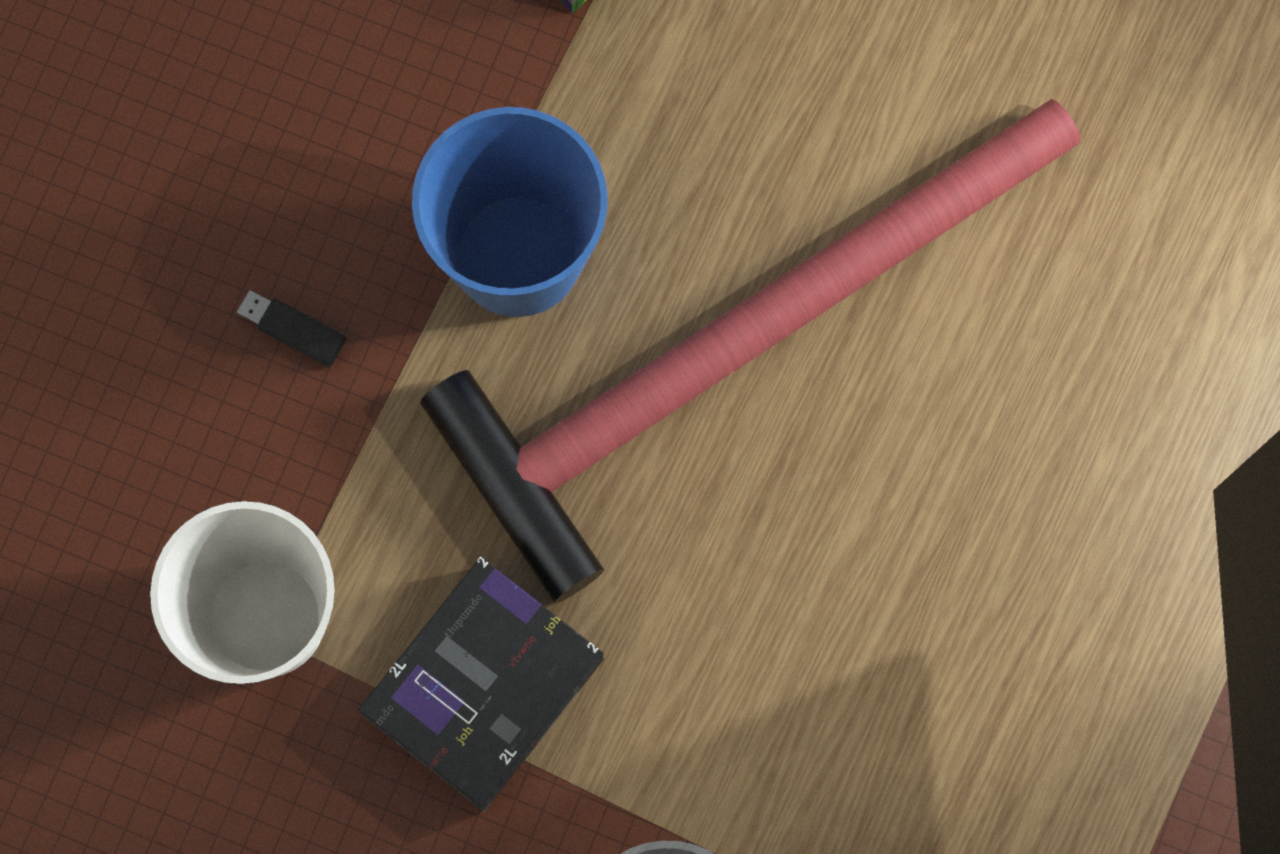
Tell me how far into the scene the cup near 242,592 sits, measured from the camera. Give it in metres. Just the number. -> 1.27
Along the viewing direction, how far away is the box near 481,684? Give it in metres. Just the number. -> 1.24
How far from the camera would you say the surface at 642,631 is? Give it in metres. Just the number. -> 1.28
